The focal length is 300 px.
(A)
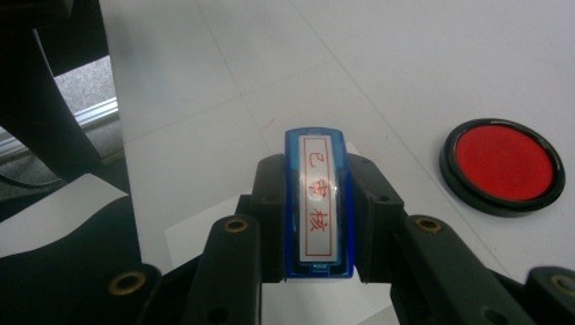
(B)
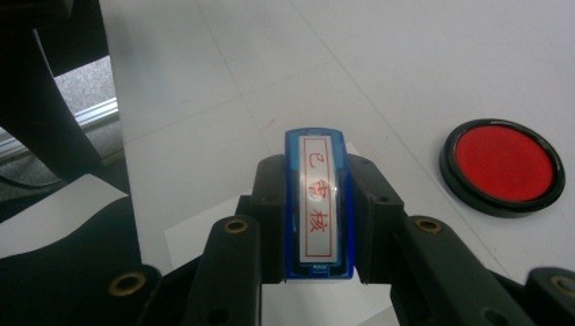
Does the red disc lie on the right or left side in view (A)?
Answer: right
